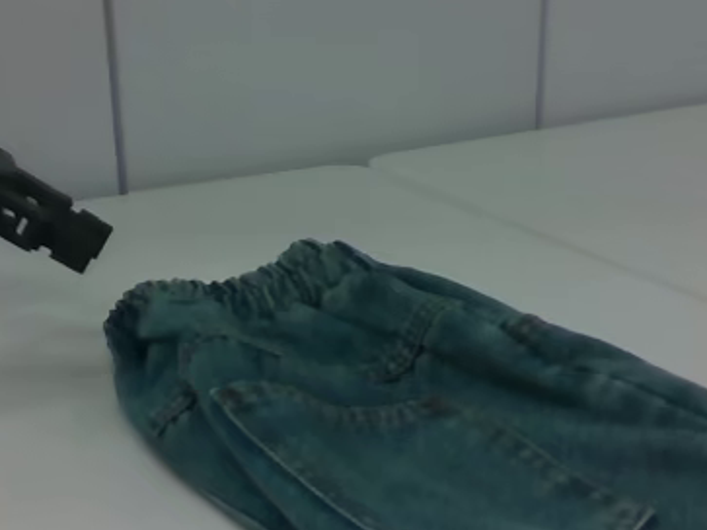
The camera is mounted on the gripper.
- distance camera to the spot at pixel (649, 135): 104.3 cm
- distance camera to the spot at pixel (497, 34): 103.0 cm
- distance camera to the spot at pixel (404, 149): 101.7 cm
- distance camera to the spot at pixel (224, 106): 92.6 cm
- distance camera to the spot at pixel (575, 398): 49.6 cm
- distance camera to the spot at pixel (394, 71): 99.1 cm
